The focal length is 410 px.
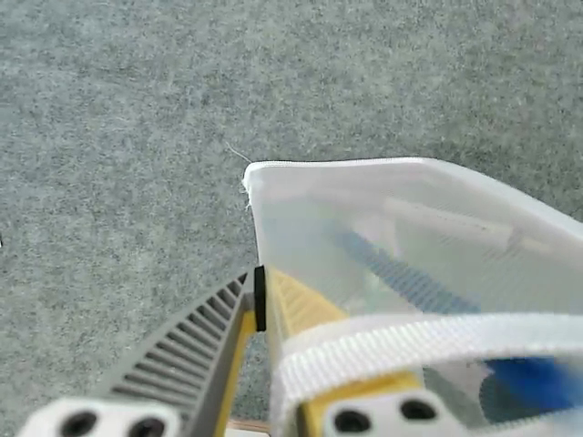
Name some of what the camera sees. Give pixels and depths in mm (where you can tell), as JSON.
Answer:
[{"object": "translucent pouch", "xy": [383, 219], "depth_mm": 252}, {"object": "white webbing strap", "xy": [410, 344], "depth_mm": 88}, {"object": "blue pen", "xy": [406, 281]}]

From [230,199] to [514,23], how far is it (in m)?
0.238

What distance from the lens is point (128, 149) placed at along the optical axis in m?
0.274

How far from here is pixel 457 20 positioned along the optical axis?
29.4 centimetres

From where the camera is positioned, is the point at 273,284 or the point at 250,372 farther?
the point at 250,372

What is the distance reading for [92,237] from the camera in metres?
0.271

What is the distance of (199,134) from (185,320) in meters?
0.195

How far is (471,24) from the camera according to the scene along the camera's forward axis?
0.294m

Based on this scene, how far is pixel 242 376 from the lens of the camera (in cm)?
27.9

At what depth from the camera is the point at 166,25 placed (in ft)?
0.909

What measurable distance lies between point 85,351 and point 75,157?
0.127 m

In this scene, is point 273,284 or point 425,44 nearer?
point 273,284

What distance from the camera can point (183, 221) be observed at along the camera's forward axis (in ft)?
0.905

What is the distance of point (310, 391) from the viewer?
78 mm

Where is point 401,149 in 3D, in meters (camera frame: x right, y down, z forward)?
(0.083, -0.045, 0.289)

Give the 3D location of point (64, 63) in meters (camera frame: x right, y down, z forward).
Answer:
(-0.142, -0.098, 0.272)

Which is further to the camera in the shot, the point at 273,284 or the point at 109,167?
the point at 109,167

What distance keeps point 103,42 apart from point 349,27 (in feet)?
0.541
